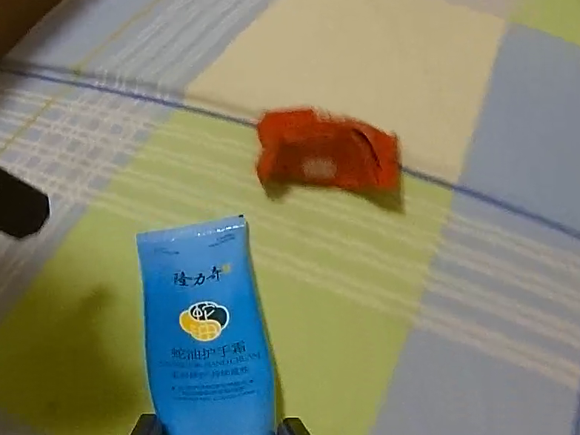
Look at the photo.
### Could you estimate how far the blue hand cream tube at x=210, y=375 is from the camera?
About 15cm

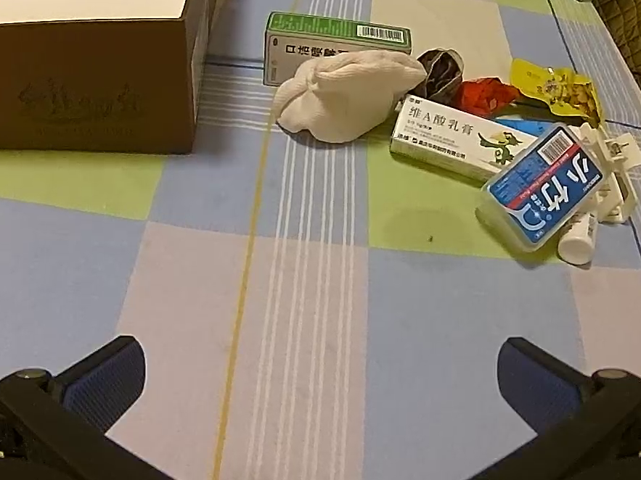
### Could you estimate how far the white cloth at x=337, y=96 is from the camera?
About 36cm

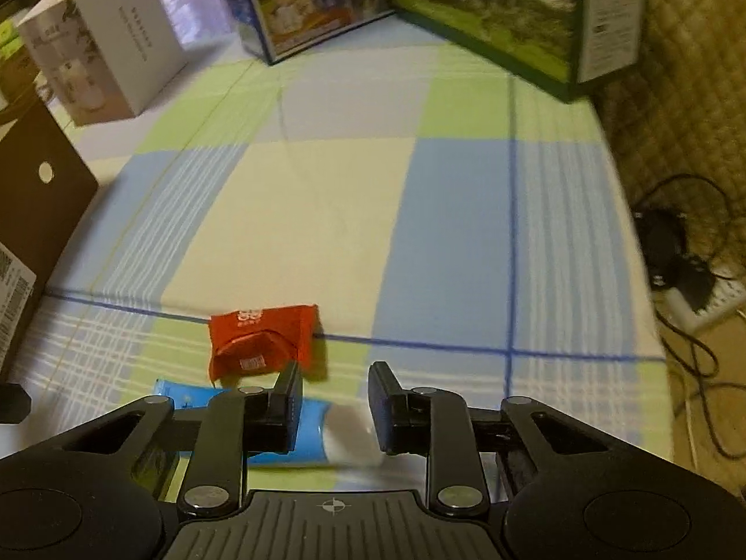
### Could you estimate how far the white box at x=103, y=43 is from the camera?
About 38cm

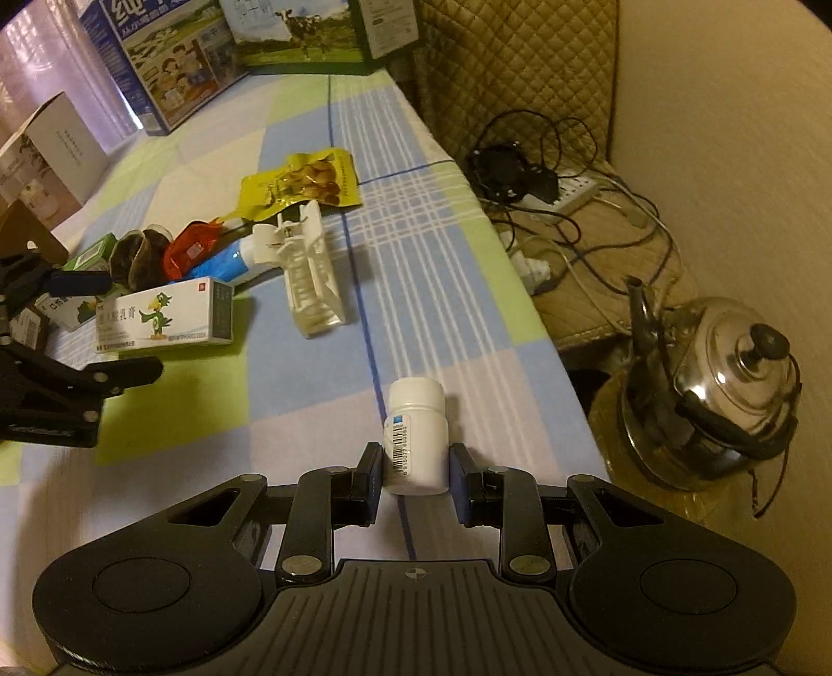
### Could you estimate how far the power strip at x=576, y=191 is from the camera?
About 62cm

